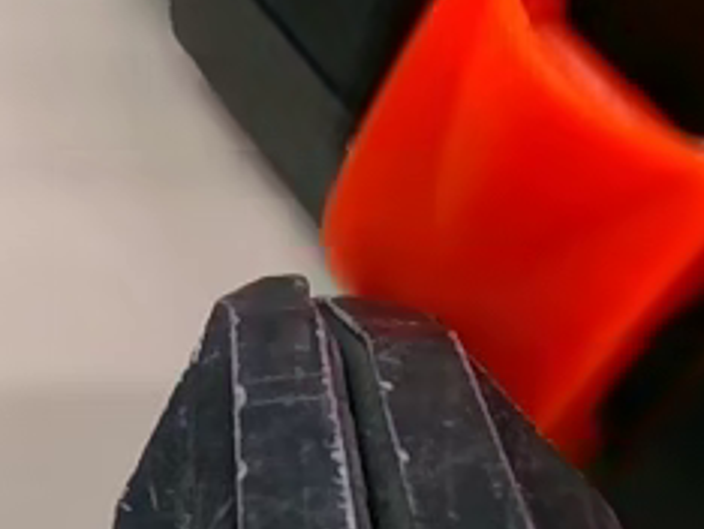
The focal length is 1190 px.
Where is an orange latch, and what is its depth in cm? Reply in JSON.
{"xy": [564, 190], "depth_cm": 8.3}
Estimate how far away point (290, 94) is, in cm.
12.1
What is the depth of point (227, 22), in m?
0.131
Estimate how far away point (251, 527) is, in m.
0.065
